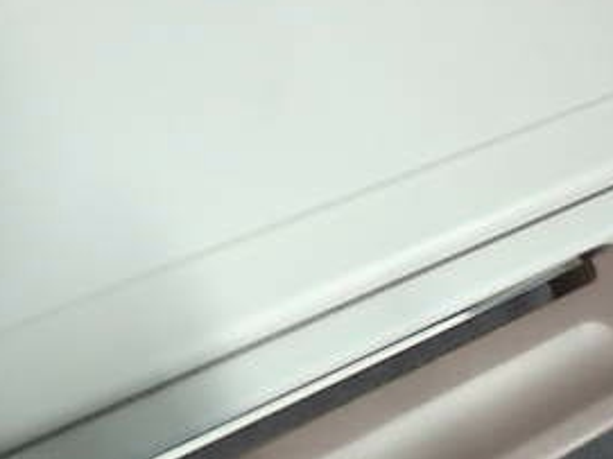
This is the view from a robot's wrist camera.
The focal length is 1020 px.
Input: Please give distance of the handle at pixel (476, 423) from point (91, 136). Report lengths in mm. Leave out the unit.
Output: 71
Input: the depth at point (91, 136), in mm? Leave out the unit.
Output: 126
Input: What's the depth to point (419, 408), in mm? Leave out the unit.
Output: 150
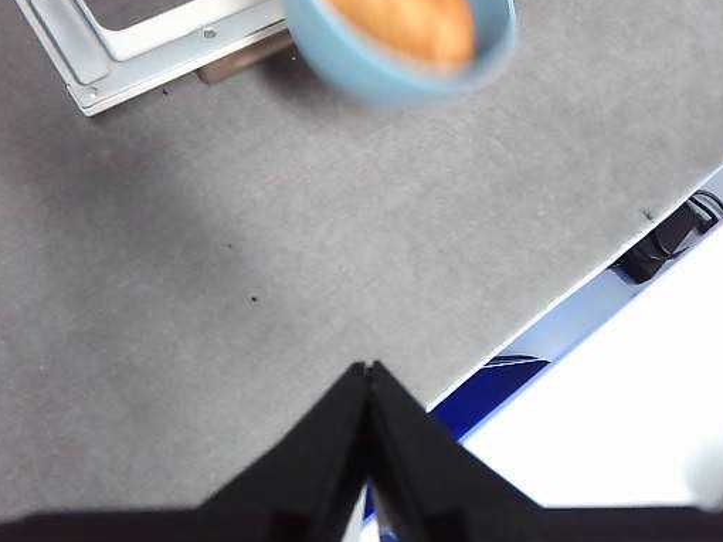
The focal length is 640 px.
Input: Please give distance of the oven door at pixel (115, 19) from the bowl at pixel (400, 48). Report lengths in mm. Leave out the unit.
Output: 213
Input: the depth at point (702, 427), in mm? Leave out the unit.
Output: 385
Input: What's the depth to the table at pixel (185, 267), in mm? Leave out the unit.
Output: 379
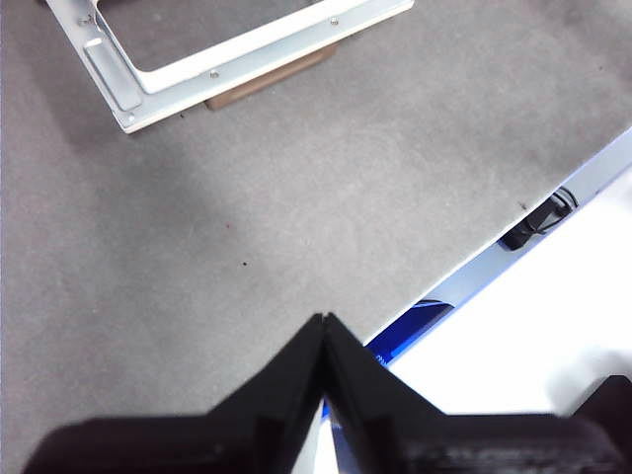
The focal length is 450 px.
Input: Please give distance of point (10, 75) from point (215, 350). Report lengths in mm. Leave out the unit.
Output: 296
Input: the depth at point (220, 181), in mm? Leave out the unit.
Output: 390
Input: What's the depth to point (253, 118), in mm? Leave out the unit.
Output: 412
